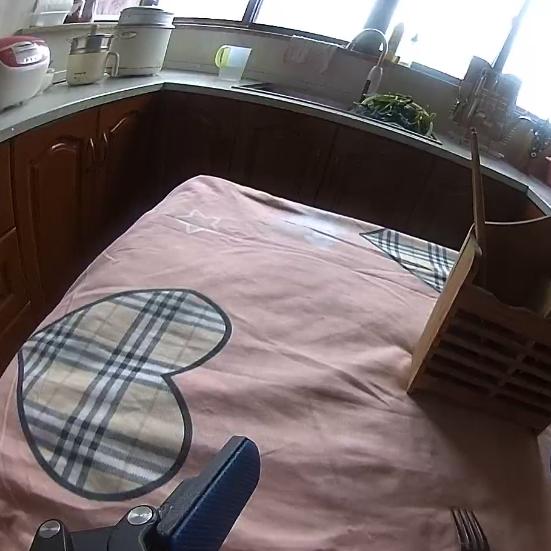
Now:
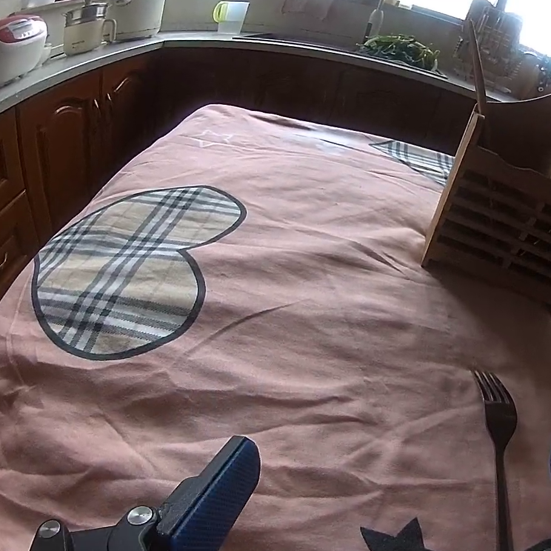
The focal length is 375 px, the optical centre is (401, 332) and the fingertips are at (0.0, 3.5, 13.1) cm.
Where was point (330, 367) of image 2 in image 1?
[316, 517]
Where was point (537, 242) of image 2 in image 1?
[525, 375]
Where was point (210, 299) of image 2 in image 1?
[197, 441]
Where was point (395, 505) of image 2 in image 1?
out of view
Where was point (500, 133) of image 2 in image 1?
[496, 257]
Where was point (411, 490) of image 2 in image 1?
out of view
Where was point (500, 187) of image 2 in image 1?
[492, 326]
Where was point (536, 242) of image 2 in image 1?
[523, 375]
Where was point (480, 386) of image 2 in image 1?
[458, 529]
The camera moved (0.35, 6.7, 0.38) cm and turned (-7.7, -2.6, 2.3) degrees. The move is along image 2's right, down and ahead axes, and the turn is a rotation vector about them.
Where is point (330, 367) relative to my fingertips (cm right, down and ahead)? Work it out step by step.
Match in image 1: (316, 517)
Lens distortion: too large to triangulate
Depth ≈ 21.9 cm
Right of the camera = (x - centre x) * depth / focal length = (330 - 401) * 21.9 / 375 = -4.1 cm
Down from the camera = (y - centre y) * depth / focal length = (367 - 332) * 21.9 / 375 = 2.0 cm
Offset = (right, down, depth) - fingertips = (-4.1, 2.0, 21.9) - (0.0, 3.5, 13.1) = (-4.1, -1.5, 8.8) cm
Is that point where the fingertips would close? no
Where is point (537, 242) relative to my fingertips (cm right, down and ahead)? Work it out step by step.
Match in image 1: (525, 375)
Lens distortion: too large to triangulate
Depth ≈ 29.4 cm
Right of the camera ≈ 11.4 cm
Down from the camera ≈ -7.5 cm
Offset = (right, down, depth) - fingertips = (11.4, -7.5, 29.4) - (0.0, 3.5, 13.1) = (11.4, -11.0, 16.3) cm
Is that point where the fingertips would close? no
